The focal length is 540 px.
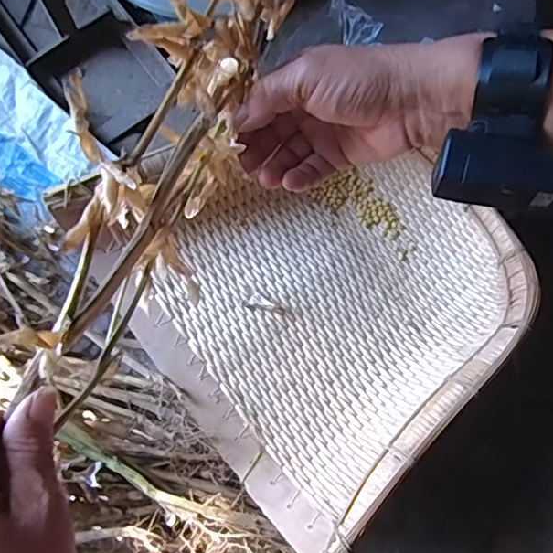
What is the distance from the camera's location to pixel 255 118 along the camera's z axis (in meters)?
0.320

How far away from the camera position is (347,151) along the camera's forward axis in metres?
0.349

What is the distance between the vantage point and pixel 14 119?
770 mm

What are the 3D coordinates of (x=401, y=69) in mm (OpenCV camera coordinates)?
(68, -112, 293)

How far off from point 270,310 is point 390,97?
0.384m

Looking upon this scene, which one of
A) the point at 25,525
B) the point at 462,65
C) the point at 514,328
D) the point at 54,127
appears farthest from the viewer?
the point at 54,127

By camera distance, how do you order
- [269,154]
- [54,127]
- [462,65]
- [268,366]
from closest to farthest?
[462,65] → [269,154] → [268,366] → [54,127]

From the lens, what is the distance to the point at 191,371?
2.010 feet

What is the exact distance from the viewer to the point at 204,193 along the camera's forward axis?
0.357 metres

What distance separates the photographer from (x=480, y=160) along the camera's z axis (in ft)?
0.912

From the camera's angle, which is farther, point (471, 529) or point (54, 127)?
point (54, 127)

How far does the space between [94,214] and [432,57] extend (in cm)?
19.6

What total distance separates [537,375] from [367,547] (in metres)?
0.304

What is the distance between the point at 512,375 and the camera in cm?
67.2

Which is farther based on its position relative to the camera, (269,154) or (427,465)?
(427,465)

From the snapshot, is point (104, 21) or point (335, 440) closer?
point (335, 440)

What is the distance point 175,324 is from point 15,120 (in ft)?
1.284

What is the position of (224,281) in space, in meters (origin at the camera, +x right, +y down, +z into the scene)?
(-0.064, 0.006, 0.663)

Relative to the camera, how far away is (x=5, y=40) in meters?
0.820

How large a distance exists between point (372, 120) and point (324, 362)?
37.7 cm

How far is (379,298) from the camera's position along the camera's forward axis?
689 millimetres

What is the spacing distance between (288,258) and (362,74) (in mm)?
407

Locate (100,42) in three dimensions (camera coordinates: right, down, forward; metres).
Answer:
(-0.260, -0.344, 0.818)
